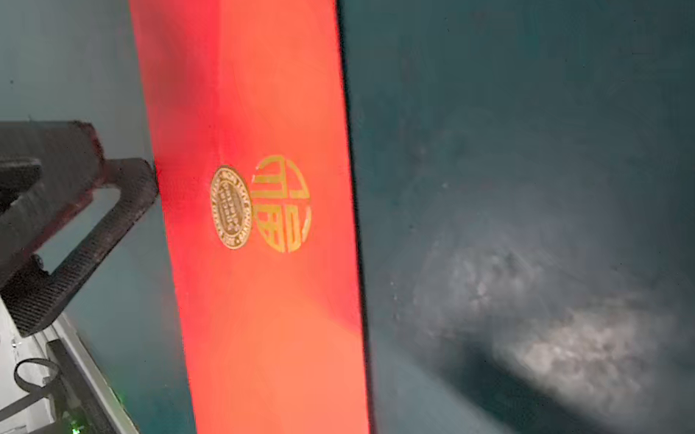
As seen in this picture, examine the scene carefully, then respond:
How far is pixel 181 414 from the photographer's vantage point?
8.50 inches

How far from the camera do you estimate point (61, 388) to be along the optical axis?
341 millimetres

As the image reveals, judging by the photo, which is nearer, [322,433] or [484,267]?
[484,267]

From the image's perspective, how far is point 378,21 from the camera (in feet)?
0.35

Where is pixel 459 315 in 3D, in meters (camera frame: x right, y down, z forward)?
(0.023, 0.019, 0.103)

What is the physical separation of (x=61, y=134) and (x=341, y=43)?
8.0cm

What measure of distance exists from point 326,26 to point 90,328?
267 mm

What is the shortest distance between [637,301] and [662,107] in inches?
1.07

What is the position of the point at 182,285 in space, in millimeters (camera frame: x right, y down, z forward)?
(-66, 26, 193)

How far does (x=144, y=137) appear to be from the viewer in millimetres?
196

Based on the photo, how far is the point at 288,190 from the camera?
13.4 cm

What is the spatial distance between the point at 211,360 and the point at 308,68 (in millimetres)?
115

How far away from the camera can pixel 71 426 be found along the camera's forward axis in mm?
304

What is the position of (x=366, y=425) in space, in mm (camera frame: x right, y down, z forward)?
(5, 52, 128)

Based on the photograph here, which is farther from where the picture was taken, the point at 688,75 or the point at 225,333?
the point at 225,333

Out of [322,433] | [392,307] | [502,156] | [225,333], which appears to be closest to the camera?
[502,156]

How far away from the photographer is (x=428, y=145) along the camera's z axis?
102 mm

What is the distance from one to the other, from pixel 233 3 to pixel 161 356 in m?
0.15

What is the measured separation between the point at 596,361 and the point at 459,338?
26 mm

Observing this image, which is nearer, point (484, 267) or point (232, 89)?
point (484, 267)

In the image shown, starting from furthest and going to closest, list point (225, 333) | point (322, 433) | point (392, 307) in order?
point (225, 333) > point (322, 433) > point (392, 307)

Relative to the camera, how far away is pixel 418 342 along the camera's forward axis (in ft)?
0.37

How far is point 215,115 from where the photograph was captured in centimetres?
15.4
